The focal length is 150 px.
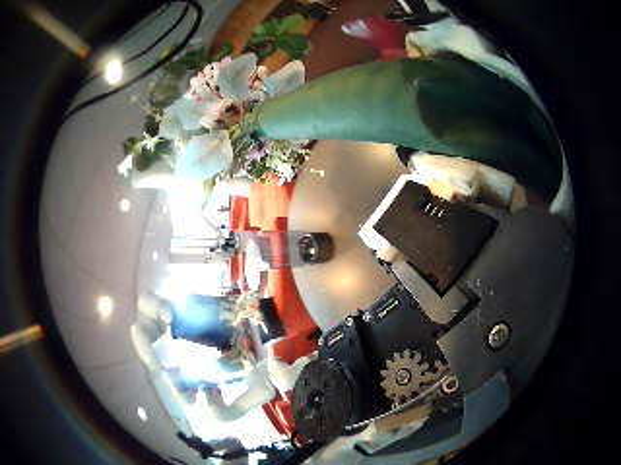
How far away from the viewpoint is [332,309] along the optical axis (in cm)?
50.6

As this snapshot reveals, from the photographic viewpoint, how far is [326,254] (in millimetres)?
498

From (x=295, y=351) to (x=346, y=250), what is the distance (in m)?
1.666

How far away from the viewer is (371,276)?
0.393m

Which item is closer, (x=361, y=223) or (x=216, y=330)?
(x=216, y=330)

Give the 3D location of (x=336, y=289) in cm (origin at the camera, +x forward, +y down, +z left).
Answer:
(49.8, 21.7, -10.9)

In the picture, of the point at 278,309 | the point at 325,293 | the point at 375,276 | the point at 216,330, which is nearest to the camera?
the point at 216,330

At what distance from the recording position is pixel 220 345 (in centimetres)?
24.1

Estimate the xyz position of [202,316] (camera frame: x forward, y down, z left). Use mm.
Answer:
(239, 186, 219)

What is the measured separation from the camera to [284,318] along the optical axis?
112.6 centimetres

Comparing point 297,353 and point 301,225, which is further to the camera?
point 297,353

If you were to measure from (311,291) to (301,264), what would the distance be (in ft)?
0.749

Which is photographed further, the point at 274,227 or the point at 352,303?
the point at 274,227

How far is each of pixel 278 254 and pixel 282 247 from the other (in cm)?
2.5

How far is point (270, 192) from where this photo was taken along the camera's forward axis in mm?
1891

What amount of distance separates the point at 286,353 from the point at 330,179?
182.5 cm

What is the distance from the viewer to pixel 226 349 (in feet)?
0.812

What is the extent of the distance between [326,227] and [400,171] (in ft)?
1.039

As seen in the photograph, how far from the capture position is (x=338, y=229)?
505 mm

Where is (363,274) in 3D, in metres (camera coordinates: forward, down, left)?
(0.414, 0.136, -0.173)

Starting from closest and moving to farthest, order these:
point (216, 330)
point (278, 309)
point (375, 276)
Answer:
point (216, 330)
point (375, 276)
point (278, 309)

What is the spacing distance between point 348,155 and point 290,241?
351 mm

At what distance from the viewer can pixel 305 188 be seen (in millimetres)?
674
